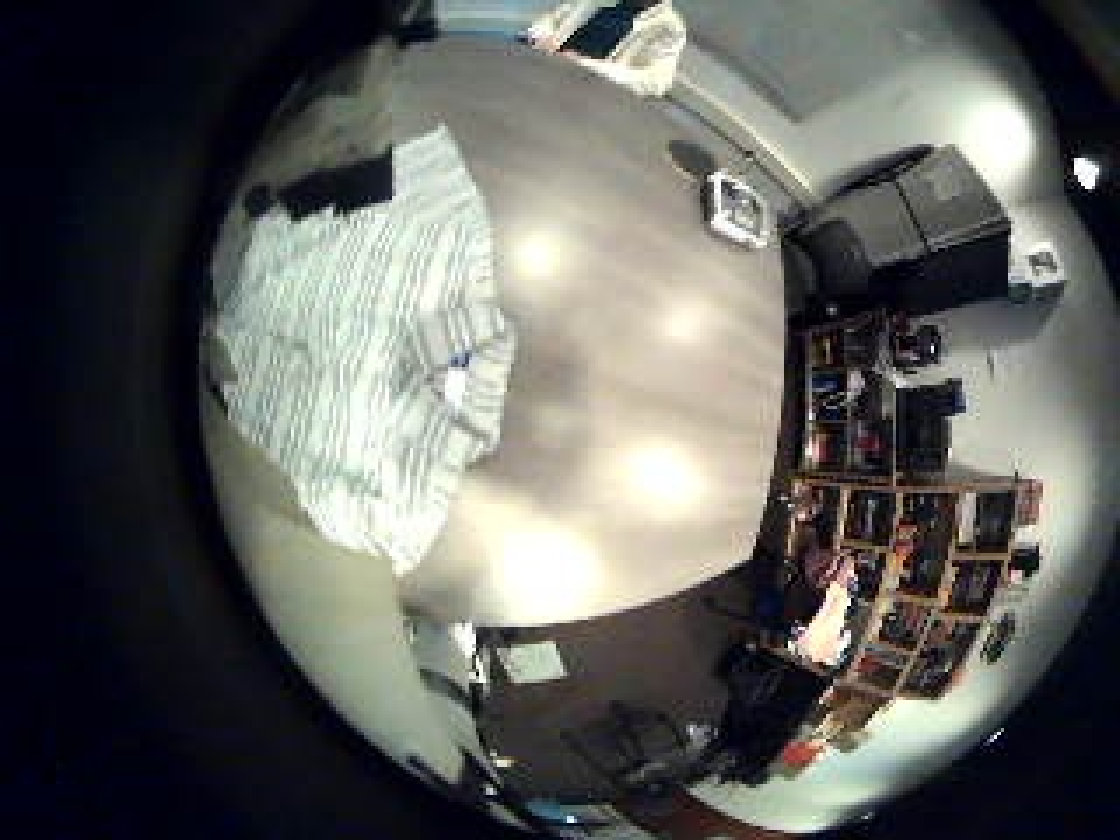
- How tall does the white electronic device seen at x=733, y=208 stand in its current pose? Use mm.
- In this pose, the height of the white electronic device seen at x=733, y=208 is 60 mm.
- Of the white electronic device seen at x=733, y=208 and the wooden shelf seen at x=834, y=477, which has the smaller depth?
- Out of the white electronic device seen at x=733, y=208 and the wooden shelf seen at x=834, y=477, closest to the camera is the white electronic device.
